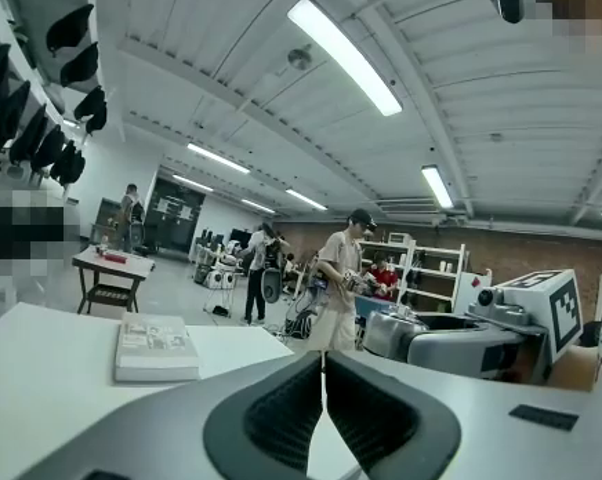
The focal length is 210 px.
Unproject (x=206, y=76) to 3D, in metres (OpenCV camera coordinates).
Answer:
(-1.153, -1.950, 2.052)

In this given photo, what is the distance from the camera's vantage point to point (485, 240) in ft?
10.222

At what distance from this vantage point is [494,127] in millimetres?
1549

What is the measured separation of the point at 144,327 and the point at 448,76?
250.8 cm

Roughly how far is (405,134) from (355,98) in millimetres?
799

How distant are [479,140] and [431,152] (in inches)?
26.58

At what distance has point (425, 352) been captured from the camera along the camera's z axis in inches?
4.27

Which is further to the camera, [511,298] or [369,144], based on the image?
[369,144]

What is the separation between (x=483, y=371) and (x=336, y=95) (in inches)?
102.69

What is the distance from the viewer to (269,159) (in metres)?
4.052

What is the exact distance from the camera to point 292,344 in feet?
8.070

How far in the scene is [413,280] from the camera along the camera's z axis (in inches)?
143.28

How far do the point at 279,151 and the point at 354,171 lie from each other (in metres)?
1.401

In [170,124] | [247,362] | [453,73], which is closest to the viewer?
[247,362]

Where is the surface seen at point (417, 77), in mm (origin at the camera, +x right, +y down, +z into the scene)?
(906, -1330, 1296)

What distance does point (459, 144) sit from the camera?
6.694ft

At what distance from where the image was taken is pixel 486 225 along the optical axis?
119.49 inches

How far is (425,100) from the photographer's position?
147.1 cm

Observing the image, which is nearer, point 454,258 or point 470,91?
point 470,91

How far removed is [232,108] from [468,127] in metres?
2.818

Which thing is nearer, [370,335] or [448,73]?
[370,335]

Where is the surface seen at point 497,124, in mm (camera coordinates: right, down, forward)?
(2026, -1259, 1496)

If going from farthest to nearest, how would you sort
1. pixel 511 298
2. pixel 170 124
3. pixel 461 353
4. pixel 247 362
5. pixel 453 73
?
pixel 170 124 → pixel 453 73 → pixel 247 362 → pixel 511 298 → pixel 461 353
